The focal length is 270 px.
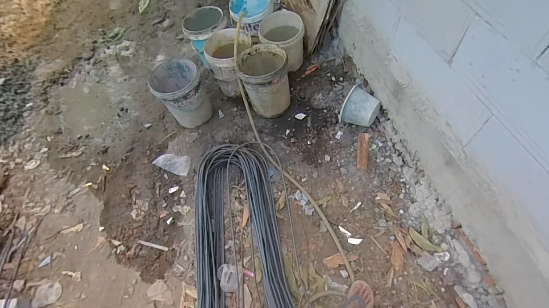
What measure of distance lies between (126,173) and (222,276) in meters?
0.96

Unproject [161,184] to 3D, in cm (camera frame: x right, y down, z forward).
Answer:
(-70.9, 19.1, 167.0)

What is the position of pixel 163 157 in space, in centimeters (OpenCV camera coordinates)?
(-72.9, 2.1, 174.5)

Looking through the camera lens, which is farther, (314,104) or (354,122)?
(314,104)

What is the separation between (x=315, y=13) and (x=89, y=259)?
6.651 ft

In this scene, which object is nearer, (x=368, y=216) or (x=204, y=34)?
(x=368, y=216)

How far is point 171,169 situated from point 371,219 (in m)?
1.23

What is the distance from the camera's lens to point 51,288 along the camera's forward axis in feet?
4.50

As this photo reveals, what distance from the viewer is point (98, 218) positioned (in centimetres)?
157.7

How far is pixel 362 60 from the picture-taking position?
157.2 cm

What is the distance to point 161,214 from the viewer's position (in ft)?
5.12

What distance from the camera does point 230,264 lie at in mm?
1298

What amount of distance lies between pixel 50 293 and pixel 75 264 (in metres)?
0.15

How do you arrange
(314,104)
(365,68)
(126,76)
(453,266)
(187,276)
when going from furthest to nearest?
(126,76) > (314,104) > (365,68) > (187,276) > (453,266)

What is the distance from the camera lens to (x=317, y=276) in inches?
49.42

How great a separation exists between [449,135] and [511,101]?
0.28 metres

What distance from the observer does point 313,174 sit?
151.5 cm

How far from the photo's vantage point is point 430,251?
119.9 cm

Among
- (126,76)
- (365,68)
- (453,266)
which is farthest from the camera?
(126,76)

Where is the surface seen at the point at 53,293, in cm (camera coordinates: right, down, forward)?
(-112.8, 71.2, 135.7)

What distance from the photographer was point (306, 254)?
1.31 m

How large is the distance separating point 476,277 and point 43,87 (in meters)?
3.15

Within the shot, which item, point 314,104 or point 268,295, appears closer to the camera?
point 268,295
